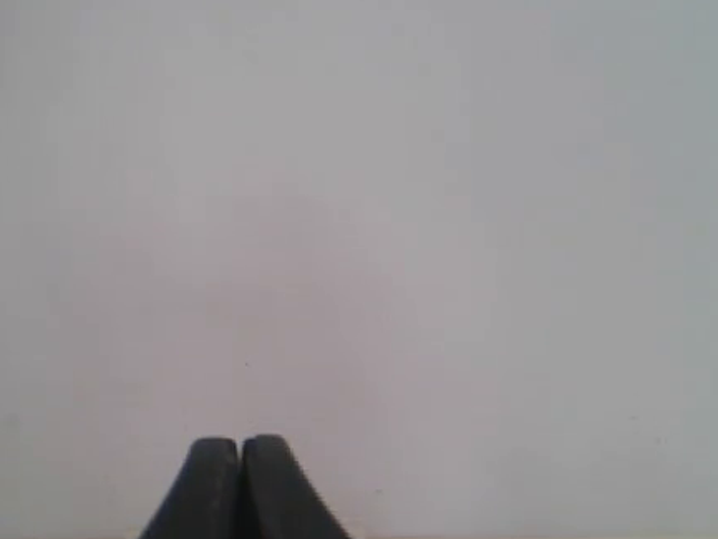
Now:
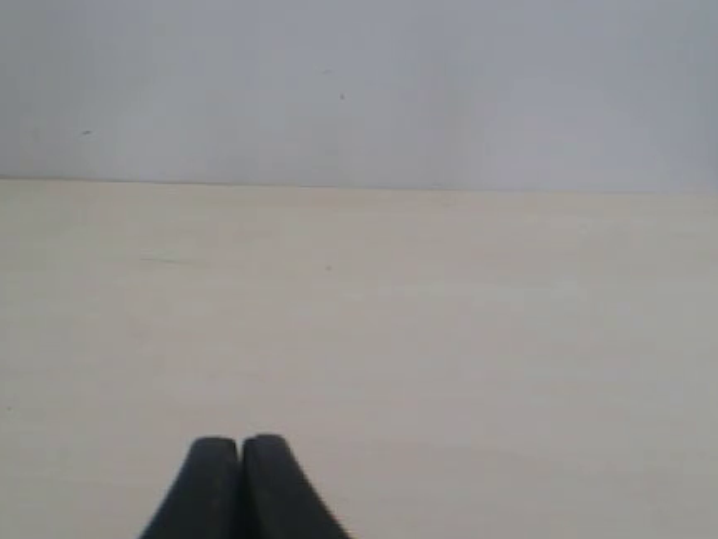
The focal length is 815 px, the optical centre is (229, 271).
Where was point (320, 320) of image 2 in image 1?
out of view
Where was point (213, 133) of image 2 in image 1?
[511, 486]
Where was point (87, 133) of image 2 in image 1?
[378, 493]
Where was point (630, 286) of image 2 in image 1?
out of view
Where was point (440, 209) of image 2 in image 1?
out of view
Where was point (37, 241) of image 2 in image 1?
out of view
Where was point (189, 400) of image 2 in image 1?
out of view
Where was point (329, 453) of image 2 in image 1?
out of view
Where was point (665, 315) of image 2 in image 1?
out of view
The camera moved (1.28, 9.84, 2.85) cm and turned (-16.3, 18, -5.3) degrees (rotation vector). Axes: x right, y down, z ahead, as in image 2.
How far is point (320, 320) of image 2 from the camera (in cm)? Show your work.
In image 1: out of view, so can't triangulate
Depth by eye: about 51.6 cm
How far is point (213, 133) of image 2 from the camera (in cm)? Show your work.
In image 1: (511, 486)
Lens distortion: small
Without the rotation = (511, 486) rotated by (16.3, -18, 5.3) degrees = (230, 255)
Shift in y = 255 - 133 = 122 px
Pixels from centre = 255 - 271 = -16 px
Depth = (focal length * move down - pixels from centre * move ahead) / shift = (815 * 9.84 - (-16) * 2.85) / 122 = (8019.6 - (-45.6)) / 122 = 8065.2 / 122 = 66.1 cm
